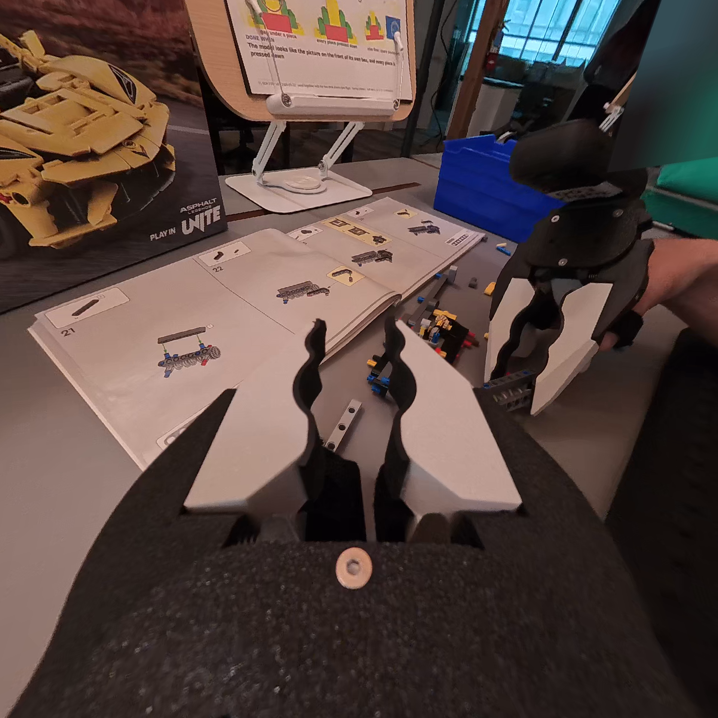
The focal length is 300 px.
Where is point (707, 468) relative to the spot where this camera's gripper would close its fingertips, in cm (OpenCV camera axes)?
(23.9, 8.9, 5.4)

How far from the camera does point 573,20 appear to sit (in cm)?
457.1

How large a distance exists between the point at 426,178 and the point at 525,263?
0.550 metres

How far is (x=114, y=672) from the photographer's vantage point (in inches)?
1.55

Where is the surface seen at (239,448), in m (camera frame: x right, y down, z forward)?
(-0.030, 0.022, 0.075)

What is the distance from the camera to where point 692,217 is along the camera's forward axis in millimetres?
750

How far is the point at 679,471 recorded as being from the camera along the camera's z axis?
0.665 ft

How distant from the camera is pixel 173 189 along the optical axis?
0.315 meters

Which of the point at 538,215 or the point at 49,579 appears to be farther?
the point at 538,215

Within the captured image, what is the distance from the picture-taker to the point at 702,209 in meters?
0.823

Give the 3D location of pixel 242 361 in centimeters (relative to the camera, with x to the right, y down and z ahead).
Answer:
(-9.3, 0.2, 24.1)

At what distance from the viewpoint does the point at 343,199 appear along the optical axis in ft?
1.710

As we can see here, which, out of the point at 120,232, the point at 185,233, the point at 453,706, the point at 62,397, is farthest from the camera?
the point at 185,233

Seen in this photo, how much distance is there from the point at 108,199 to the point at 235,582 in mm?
353

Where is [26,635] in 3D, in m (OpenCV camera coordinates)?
(-0.141, 0.117, 0.128)

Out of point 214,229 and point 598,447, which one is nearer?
point 598,447

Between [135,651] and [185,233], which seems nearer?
[135,651]

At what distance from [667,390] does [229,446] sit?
36.4cm

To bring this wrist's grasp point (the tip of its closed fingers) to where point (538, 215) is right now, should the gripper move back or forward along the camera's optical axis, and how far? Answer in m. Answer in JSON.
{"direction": "forward", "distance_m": 0.298}

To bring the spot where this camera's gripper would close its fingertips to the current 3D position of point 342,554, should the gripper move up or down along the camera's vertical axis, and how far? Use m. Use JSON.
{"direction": "down", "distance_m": 0.048}

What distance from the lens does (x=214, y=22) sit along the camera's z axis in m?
0.303

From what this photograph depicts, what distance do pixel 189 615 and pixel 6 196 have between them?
12.99 inches

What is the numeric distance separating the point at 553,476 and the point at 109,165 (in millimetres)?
380

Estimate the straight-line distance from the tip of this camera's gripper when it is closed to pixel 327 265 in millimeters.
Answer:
215

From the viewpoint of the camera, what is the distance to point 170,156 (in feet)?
0.984

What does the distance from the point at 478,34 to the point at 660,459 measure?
15.910 feet

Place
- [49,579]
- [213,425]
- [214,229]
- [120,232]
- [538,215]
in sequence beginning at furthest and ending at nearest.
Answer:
[538,215]
[214,229]
[120,232]
[49,579]
[213,425]
